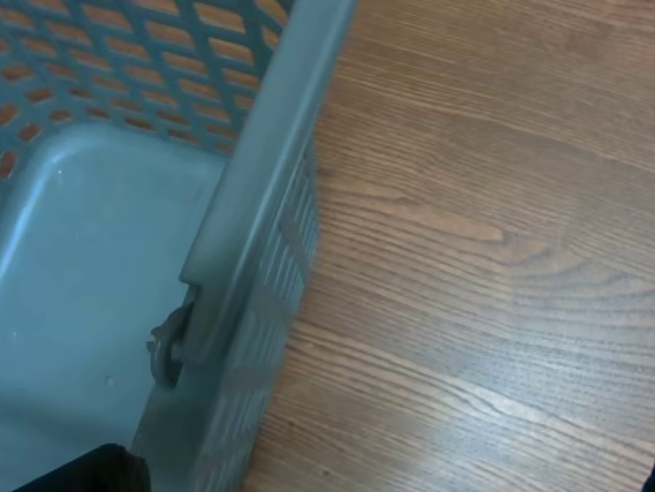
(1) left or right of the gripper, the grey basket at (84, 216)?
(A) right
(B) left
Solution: B
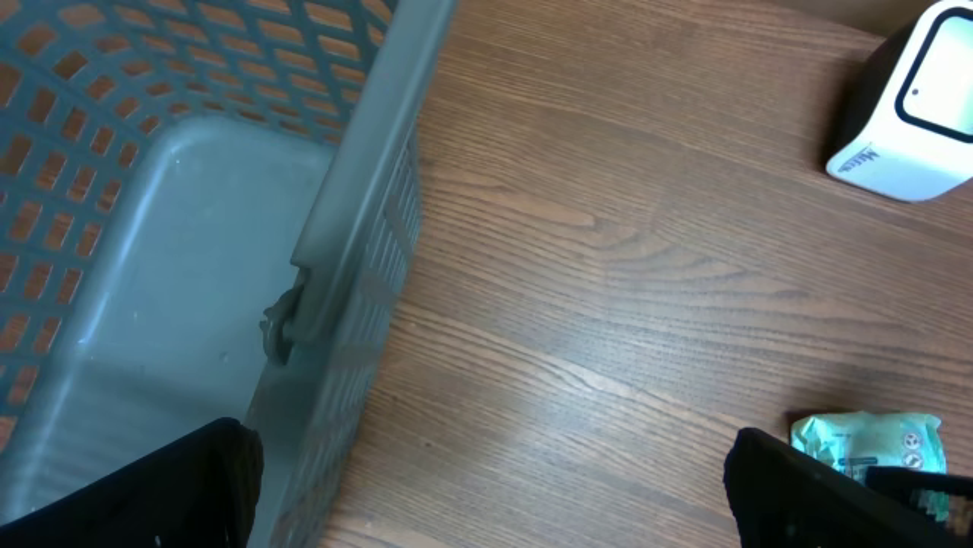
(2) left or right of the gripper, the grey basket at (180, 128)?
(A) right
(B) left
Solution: B
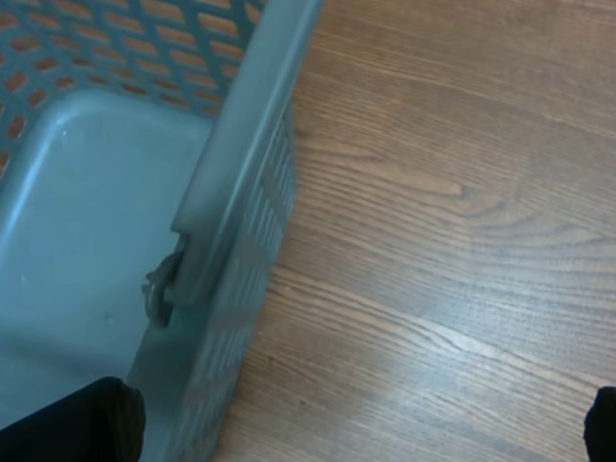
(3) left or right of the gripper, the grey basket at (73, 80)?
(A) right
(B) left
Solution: B
